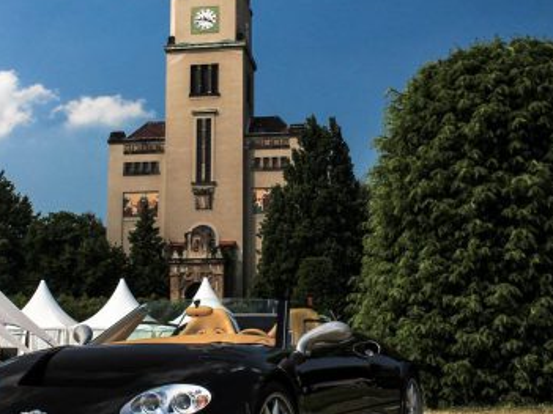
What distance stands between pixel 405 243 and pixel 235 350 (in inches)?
327

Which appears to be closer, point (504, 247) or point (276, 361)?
point (276, 361)

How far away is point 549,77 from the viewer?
1316 cm

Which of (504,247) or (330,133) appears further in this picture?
(330,133)

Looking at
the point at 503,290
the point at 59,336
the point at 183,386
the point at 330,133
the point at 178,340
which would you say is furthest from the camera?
the point at 330,133

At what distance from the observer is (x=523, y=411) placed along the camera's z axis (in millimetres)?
11847

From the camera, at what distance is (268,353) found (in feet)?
17.6

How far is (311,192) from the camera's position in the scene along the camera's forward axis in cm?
7169

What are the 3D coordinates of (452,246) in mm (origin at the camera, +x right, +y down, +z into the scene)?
(2323, 519, 13010)

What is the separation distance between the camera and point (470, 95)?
43.2 feet

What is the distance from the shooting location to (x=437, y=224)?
43.2ft

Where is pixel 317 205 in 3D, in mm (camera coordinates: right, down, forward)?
(2952, -118, 70800)

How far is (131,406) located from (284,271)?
217 ft

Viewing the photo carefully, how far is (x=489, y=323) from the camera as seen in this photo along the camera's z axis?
1267cm

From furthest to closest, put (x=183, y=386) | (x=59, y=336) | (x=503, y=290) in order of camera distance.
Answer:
(x=59, y=336)
(x=503, y=290)
(x=183, y=386)

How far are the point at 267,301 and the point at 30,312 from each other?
34.4 m

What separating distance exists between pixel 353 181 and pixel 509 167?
196 ft

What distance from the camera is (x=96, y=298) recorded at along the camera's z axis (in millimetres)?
70795

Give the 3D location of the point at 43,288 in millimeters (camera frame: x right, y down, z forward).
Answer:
(-9953, 3508, 40794)

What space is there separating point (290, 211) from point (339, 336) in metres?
66.0

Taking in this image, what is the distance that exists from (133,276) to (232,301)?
2814 inches

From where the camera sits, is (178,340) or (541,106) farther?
(541,106)

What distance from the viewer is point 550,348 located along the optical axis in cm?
1247
